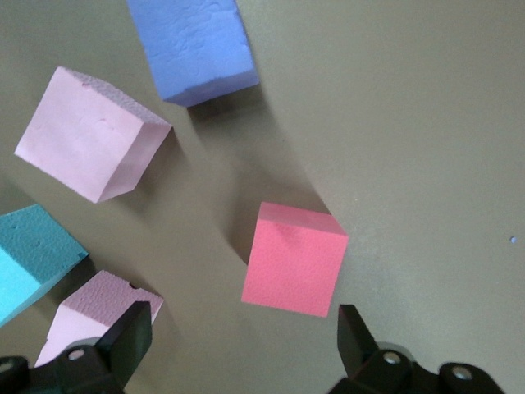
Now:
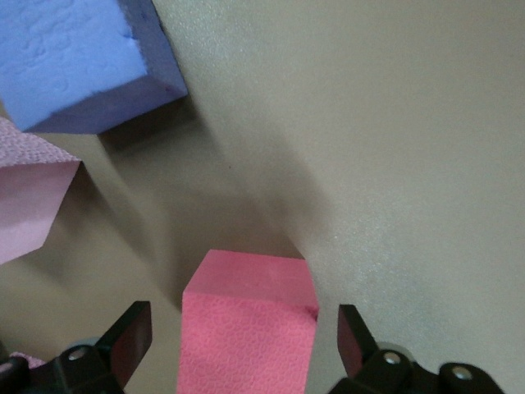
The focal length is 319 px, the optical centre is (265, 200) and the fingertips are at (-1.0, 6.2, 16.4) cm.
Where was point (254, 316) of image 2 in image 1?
[304, 239]
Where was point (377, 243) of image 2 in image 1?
[386, 207]
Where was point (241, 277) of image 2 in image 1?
[291, 217]
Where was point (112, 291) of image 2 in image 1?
[183, 228]
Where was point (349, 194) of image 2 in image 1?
[369, 169]
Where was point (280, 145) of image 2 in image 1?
[322, 127]
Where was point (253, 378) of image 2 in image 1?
[297, 284]
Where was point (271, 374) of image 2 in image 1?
[310, 282]
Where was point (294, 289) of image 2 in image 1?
[330, 227]
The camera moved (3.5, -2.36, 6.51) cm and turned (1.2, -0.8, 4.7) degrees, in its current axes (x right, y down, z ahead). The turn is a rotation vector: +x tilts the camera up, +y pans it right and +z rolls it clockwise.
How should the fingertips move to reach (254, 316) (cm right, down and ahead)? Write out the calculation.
Same point in image 1: (304, 239)
Lens distortion: small
With the camera's turn undone = (304, 239) rotated by (-1.2, 0.8, -4.7) degrees = (312, 242)
Parallax in y = 242 - 316 = -74 px
Pixels from centre = 242 - 200 = 42 px
Depth = (focal length · move down - pixels from centre · move ahead) / parallax = (319 · (-2.36) - 42 · 6.51) / (-74) = (-752.84 - 273.42) / (-74) = -1026.26 / (-74) = 13.9 cm
Right of the camera = (x - centre x) · depth / focal length = (254 - 265) · 13.9 / 319 = -0.5 cm
Down from the camera = (y - centre y) · depth / focal length = (316 - 200) · 13.9 / 319 = 5.1 cm
Offset = (right, down, depth) - fingertips = (-0.5, 5.1, 13.9) - (-1.0, 6.2, 16.4) = (0.5, -1.1, -2.5) cm
Between the fingers? maybe
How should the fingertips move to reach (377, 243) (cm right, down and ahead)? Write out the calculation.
Same point in image 1: (386, 207)
Lens distortion: small
With the camera's turn undone = (386, 207) rotated by (-1.2, 0.8, -4.7) degrees = (392, 204)
Parallax in y = 204 - 243 = -39 px
Pixels from centre = 204 - 200 = 4 px
Depth = (focal length · move down - pixels from centre · move ahead) / parallax = (319 · (-2.36) - 4 · 6.51) / (-39) = (-752.84 - 26.04) / (-39) = -778.88 / (-39) = 20.0 cm
Right of the camera = (x - centre x) · depth / focal length = (377 - 265) · 20.0 / 319 = 7.0 cm
Down from the camera = (y - centre y) · depth / focal length = (243 - 200) · 20.0 / 319 = 2.7 cm
Offset = (right, down, depth) - fingertips = (7.0, 2.7, 20.0) - (-1.0, 6.2, 16.4) = (8.0, -3.5, 3.6) cm
Between the fingers? no
